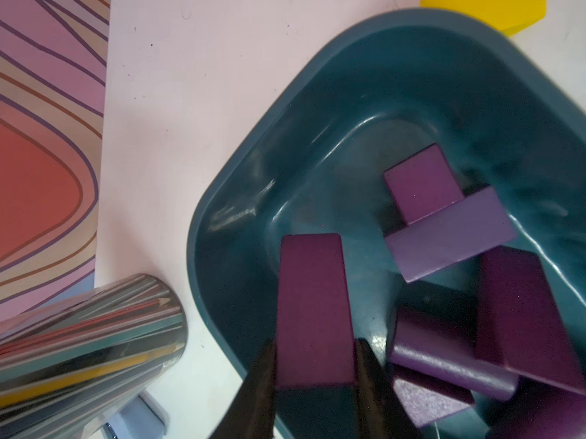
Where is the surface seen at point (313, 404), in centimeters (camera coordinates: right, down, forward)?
(1.2, 9.7, 13.9)

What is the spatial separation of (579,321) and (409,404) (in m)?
0.10

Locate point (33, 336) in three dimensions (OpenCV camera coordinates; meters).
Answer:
(-0.148, 0.063, 0.156)

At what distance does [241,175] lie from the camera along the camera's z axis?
0.12 metres

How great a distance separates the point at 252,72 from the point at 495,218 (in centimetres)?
17.2

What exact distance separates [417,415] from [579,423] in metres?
0.07

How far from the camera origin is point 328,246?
11.2 cm

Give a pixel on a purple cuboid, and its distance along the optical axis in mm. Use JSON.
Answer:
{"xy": [313, 296], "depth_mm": 100}

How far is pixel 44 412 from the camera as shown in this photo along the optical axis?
0.471 feet

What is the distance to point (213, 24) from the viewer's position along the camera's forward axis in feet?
0.59

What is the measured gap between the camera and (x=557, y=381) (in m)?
0.09

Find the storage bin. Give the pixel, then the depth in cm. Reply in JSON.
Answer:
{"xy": [203, 266], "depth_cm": 13.3}

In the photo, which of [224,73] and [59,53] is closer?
[224,73]

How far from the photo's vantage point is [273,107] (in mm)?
103

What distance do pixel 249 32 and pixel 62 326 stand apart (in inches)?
8.50

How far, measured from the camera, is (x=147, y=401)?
0.823 feet

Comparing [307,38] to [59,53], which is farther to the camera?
[59,53]

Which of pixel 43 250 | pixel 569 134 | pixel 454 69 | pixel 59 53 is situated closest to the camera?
pixel 569 134

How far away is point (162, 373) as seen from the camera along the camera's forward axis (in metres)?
0.22
